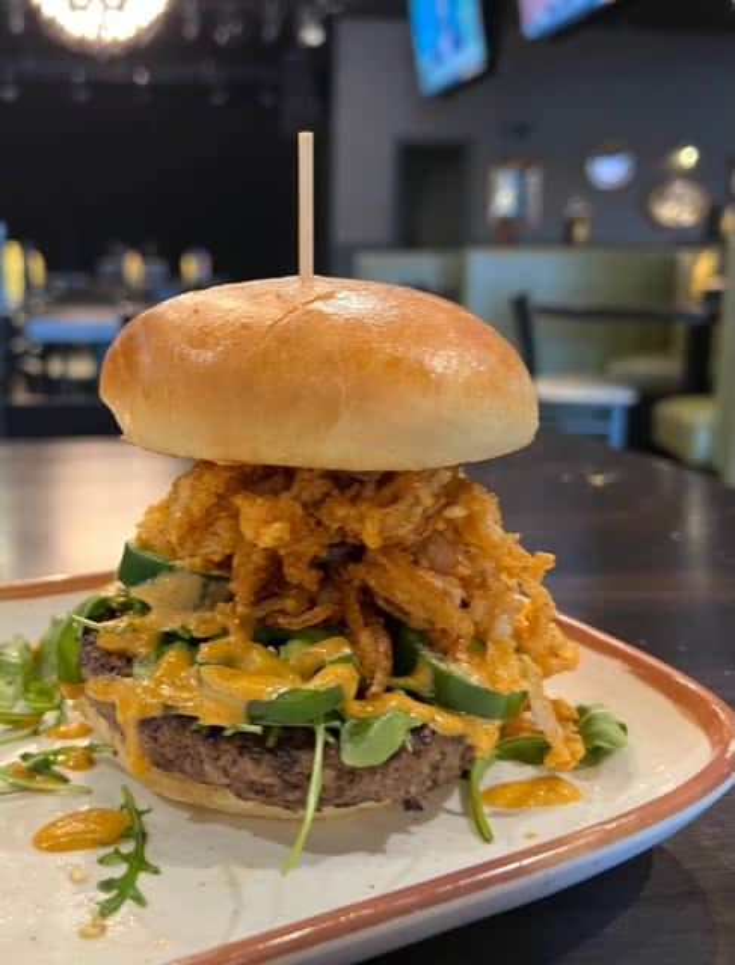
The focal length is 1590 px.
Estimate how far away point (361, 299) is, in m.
0.404
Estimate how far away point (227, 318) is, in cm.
40.0
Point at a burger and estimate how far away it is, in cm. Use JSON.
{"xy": [319, 554], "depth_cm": 40.1}
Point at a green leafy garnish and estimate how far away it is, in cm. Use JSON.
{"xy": [536, 750], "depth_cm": 41.1}
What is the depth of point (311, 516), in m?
0.400
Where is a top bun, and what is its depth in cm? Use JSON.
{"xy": [317, 379], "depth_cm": 38.5}
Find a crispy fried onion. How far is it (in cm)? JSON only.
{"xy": [367, 558], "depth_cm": 40.6}
